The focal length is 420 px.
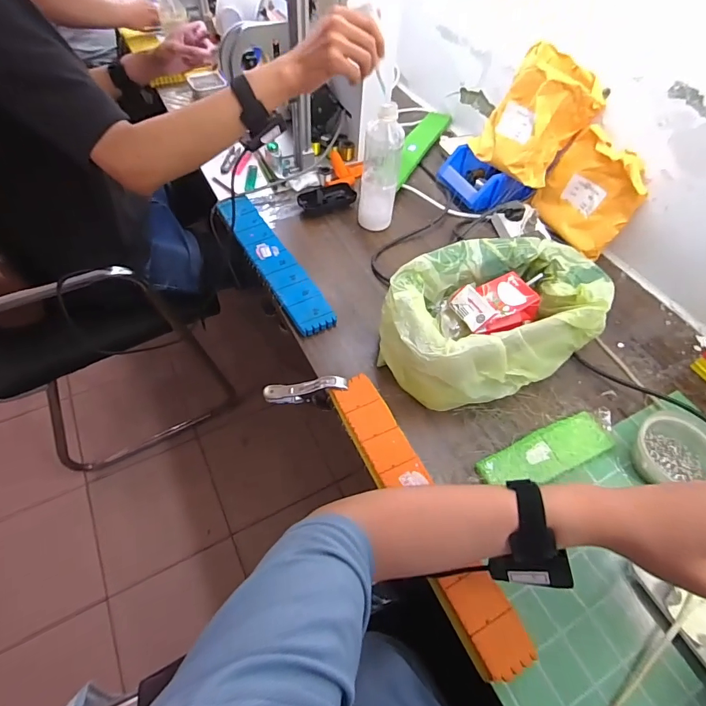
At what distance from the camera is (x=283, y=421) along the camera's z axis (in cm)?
122.7

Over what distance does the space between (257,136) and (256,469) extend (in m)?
0.88

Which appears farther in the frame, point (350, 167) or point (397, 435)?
point (350, 167)

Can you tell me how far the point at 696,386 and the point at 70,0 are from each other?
5.101ft

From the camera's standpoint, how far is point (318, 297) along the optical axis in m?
0.65

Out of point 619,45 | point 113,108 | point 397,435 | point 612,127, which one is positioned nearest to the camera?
point 397,435

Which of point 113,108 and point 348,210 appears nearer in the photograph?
point 113,108

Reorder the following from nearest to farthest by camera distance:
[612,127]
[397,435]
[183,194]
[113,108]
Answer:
1. [397,435]
2. [113,108]
3. [612,127]
4. [183,194]

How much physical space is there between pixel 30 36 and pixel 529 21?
0.87 m

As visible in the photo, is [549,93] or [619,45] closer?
[549,93]

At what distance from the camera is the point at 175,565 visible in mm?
1023

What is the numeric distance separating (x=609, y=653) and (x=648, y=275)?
1.888 feet

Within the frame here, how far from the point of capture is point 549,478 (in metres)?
0.50

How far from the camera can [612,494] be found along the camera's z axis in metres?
0.33

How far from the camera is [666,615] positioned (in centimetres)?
41.6

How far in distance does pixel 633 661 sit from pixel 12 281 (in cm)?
114.2

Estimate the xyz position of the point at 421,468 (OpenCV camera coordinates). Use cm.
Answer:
(8.0, 13.4, 48.8)

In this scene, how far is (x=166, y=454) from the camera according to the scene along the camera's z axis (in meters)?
1.18

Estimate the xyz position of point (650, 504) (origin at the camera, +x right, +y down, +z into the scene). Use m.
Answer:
(0.222, 0.113, 0.312)

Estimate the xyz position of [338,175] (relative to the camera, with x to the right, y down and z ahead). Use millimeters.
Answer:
(-30, -358, 838)

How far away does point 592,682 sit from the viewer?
1.310ft

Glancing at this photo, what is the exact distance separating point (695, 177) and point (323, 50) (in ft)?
1.80

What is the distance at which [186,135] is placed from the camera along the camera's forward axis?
21.72 inches
